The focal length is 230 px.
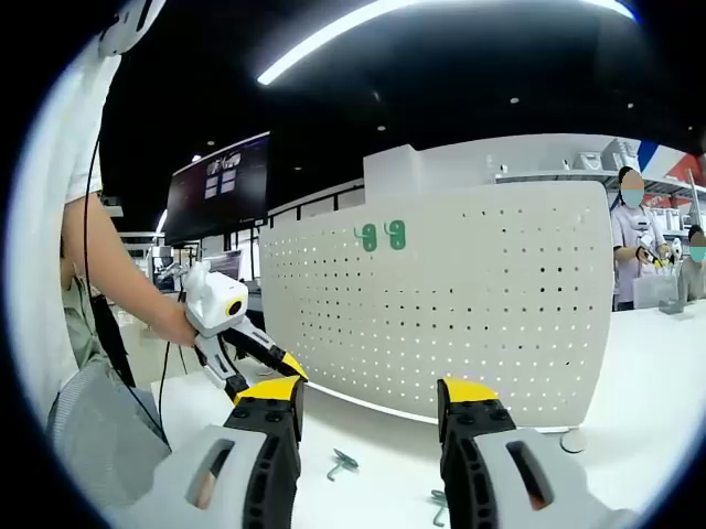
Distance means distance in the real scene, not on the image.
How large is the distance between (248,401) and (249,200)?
0.76m

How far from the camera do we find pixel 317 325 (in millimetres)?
457

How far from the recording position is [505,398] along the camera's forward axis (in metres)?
0.26

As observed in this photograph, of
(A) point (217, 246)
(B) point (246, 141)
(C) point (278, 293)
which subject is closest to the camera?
(C) point (278, 293)

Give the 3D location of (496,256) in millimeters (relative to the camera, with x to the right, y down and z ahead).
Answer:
(170, -19, 272)

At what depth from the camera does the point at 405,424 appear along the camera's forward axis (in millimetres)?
331

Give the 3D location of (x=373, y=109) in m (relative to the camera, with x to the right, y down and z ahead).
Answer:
(0.074, -1.830, 2.188)

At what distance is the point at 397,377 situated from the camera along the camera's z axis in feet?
1.19

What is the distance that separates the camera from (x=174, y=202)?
0.73 m

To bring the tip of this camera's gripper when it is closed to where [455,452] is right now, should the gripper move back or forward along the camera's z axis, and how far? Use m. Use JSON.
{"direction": "back", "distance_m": 0.074}

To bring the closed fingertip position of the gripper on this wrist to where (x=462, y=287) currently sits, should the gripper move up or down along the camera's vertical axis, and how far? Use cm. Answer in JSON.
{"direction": "up", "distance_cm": 3.4}

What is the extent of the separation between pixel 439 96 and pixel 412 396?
2652mm

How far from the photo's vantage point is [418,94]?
74.55 inches

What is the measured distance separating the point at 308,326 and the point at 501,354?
1.212 ft

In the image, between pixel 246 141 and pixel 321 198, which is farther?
pixel 321 198

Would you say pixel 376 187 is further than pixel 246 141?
Yes

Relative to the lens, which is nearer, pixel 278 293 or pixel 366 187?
pixel 278 293

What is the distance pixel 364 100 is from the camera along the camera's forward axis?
80.54 inches

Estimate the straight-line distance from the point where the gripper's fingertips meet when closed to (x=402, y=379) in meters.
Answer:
0.27

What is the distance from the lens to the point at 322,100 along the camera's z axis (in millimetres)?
2010

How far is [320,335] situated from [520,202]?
42.1cm

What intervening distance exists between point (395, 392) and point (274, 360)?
0.21m

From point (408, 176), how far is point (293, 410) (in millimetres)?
3004

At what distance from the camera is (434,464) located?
22.6cm

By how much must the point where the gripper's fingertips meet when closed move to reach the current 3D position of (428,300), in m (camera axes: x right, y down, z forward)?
(0.078, -0.013, 0.201)

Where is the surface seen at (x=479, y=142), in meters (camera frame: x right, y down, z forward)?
(1.384, -1.583, 2.321)

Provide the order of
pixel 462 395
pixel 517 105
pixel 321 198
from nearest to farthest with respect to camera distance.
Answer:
pixel 462 395, pixel 517 105, pixel 321 198
